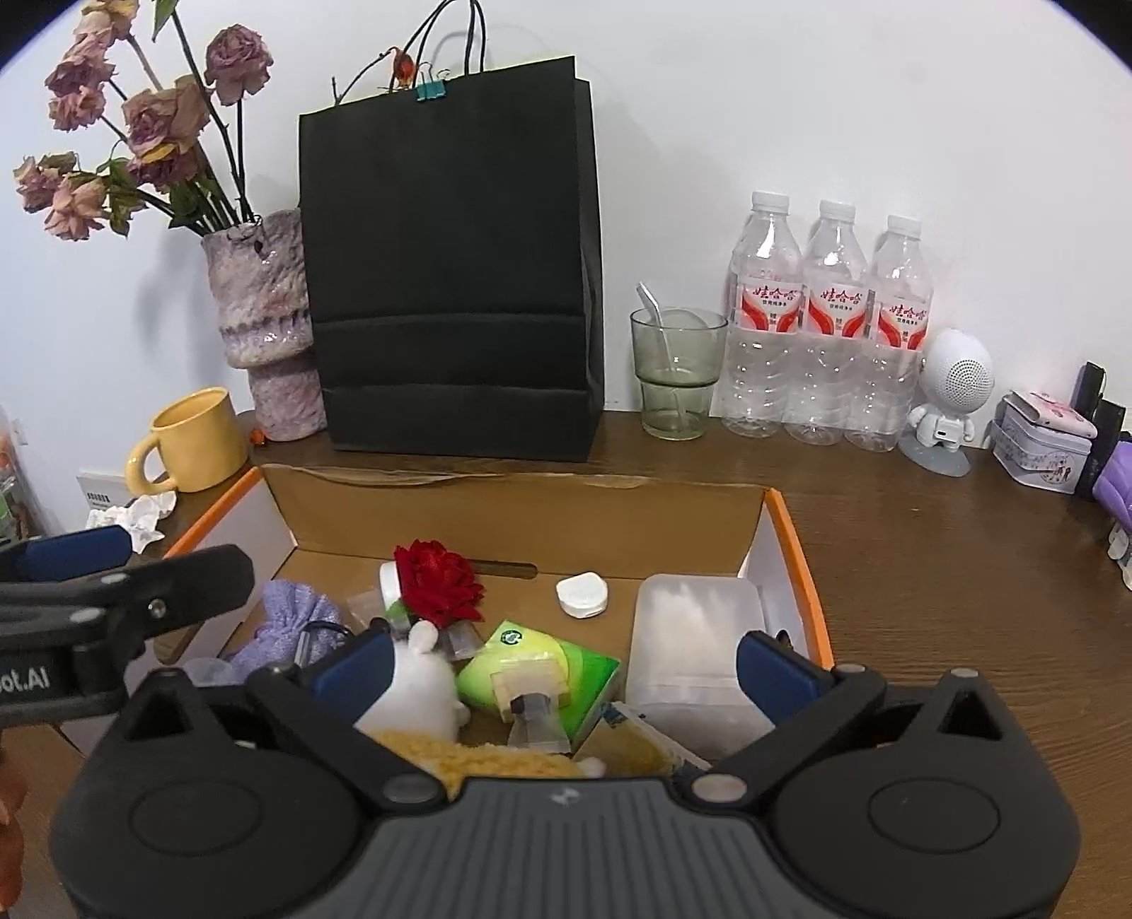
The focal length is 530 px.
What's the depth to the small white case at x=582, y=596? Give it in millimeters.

293 millimeters

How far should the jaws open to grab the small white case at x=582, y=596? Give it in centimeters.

2.9 centimeters

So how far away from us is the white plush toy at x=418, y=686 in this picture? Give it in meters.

0.205 meters

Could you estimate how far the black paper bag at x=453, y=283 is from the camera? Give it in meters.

0.385 meters

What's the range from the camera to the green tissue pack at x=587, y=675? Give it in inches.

9.4 inches

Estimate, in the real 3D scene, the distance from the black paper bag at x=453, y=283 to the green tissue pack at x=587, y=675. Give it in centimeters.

31.2 centimeters

